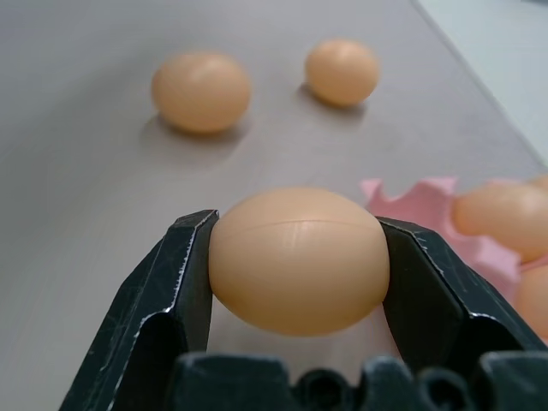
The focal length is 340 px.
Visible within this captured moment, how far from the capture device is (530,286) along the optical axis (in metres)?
0.13

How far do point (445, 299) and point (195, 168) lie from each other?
0.13 meters

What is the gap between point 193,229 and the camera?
3.11 inches

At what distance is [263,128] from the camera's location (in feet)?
0.63

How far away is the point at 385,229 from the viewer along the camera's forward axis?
3.47 inches

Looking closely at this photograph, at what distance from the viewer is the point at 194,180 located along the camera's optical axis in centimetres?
15.8

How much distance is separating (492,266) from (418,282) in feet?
0.26

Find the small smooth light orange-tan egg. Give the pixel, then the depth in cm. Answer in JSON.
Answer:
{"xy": [298, 258], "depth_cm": 7.5}

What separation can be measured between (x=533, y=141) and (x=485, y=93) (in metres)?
0.06

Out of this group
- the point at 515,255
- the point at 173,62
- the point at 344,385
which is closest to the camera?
the point at 344,385

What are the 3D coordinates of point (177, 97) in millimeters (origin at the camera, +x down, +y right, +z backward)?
(-48, -42, -153)

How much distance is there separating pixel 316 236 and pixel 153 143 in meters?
0.12

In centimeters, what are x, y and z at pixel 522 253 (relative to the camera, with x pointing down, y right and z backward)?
(2.0, 10.4, -13.8)

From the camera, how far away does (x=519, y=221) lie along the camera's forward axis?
140 mm

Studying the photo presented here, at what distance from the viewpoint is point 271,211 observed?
8.2 cm

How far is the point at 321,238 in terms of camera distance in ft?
0.25

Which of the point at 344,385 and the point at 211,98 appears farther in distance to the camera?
the point at 211,98

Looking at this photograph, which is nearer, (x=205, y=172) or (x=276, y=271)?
(x=276, y=271)
